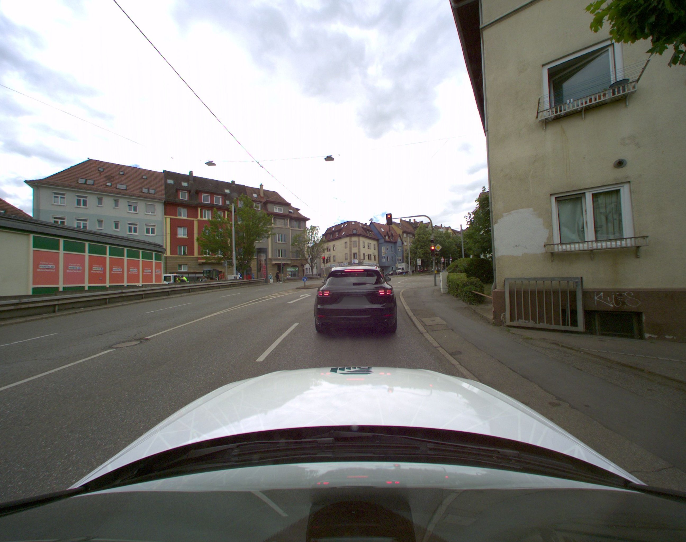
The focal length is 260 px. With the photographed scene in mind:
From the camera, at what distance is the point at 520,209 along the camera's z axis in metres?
6.08

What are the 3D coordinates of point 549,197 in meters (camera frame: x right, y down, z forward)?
(4.55, -1.61, 5.78)

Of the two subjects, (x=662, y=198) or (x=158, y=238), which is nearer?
(x=662, y=198)

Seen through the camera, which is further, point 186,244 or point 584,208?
point 186,244

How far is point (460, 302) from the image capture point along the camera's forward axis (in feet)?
30.5

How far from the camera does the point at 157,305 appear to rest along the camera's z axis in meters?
12.4

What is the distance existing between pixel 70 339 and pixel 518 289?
10.8m

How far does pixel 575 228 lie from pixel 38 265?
19.3m

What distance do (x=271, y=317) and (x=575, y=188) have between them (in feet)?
28.0

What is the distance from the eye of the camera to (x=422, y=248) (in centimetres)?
6361

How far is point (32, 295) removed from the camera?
372 inches

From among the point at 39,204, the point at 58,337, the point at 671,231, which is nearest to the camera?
the point at 671,231

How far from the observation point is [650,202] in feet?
16.1

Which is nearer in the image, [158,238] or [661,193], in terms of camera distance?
[661,193]

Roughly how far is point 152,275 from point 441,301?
1894 cm

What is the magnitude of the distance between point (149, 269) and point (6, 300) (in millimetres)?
9154

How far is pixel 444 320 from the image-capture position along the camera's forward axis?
6896 mm

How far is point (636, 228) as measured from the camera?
16.4 ft

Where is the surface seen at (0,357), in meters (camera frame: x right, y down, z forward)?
(-6.61, 1.66, 4.89)

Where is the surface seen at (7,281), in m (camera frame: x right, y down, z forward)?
(-13.44, 0.46, 10.14)

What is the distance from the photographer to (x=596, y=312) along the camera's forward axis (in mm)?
5404

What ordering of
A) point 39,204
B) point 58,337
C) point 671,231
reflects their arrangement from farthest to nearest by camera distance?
point 39,204 → point 58,337 → point 671,231

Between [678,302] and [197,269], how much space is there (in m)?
52.2
